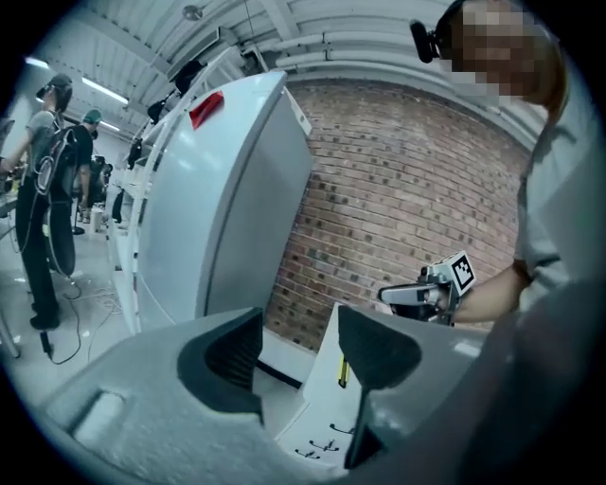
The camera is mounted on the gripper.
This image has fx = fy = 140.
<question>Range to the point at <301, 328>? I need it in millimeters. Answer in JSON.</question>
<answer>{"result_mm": 826}</answer>
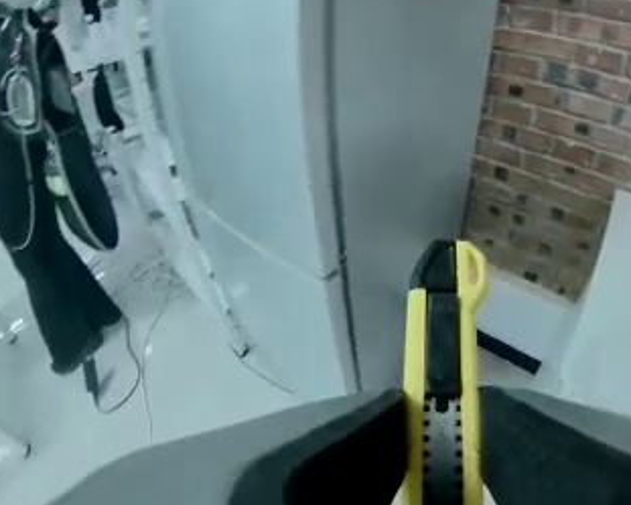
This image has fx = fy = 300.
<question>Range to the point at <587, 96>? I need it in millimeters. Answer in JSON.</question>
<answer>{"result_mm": 442}</answer>
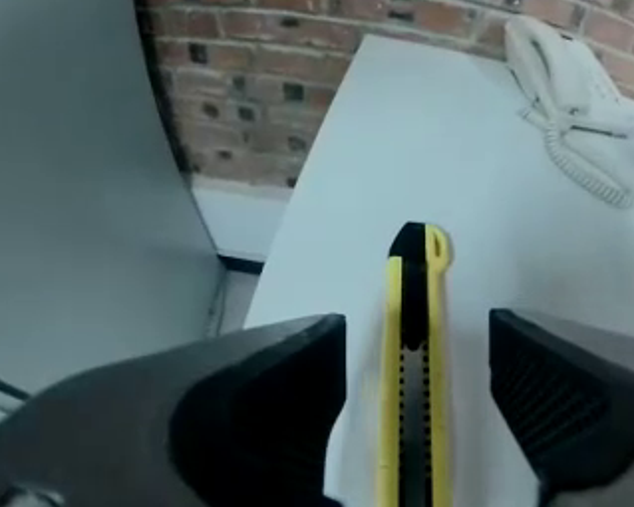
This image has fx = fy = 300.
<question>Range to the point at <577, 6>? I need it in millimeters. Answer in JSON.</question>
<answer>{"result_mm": 235}</answer>
